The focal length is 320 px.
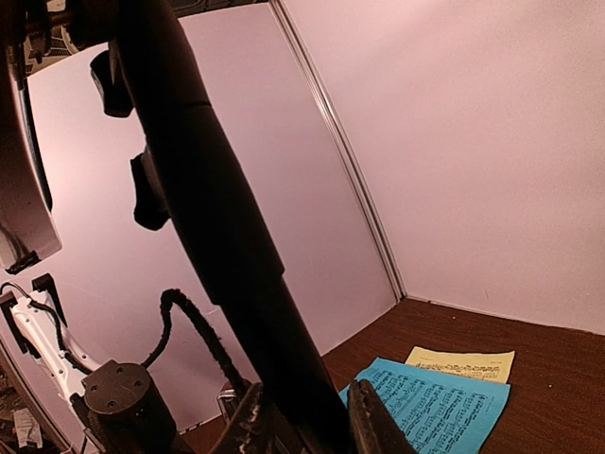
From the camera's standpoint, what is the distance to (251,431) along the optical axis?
0.06 m

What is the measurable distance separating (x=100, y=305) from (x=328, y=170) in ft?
2.13

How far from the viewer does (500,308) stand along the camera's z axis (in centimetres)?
57.0

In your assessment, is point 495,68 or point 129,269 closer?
point 495,68

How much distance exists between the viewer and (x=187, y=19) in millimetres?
688

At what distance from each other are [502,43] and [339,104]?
1.593 ft

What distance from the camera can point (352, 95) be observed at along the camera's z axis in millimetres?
747

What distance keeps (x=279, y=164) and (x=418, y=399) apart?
0.60 metres

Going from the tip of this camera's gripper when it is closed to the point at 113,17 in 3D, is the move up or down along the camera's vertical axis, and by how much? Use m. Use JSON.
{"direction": "up", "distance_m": 0.106}

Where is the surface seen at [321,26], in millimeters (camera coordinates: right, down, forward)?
(39, -514, 722)

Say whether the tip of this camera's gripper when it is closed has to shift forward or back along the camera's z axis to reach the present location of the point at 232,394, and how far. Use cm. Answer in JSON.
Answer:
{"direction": "forward", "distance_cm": 26.7}

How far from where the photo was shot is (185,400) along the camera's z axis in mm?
660

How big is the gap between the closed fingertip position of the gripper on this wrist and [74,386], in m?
0.31

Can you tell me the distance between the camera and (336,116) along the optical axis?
835 millimetres

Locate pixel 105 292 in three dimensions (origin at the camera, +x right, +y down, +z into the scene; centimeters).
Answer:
(-44.8, 15.1, 60.7)

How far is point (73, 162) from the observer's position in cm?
58.3

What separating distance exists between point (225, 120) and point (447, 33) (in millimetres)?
524

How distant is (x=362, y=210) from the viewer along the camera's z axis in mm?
866

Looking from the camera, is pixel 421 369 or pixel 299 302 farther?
pixel 299 302

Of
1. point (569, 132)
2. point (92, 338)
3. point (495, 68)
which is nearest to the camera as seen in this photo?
point (569, 132)

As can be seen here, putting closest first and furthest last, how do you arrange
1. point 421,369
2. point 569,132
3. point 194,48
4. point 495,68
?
point 569,132 → point 495,68 → point 421,369 → point 194,48

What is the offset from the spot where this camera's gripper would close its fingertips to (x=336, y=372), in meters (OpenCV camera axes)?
(0.061, 0.264, 0.551)

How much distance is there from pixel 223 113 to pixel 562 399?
2.852ft

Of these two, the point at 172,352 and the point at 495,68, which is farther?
the point at 172,352

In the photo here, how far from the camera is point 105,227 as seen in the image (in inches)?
24.12

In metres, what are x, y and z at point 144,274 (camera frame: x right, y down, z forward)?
(-0.361, 0.111, 0.644)

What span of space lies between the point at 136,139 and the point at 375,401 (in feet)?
2.43
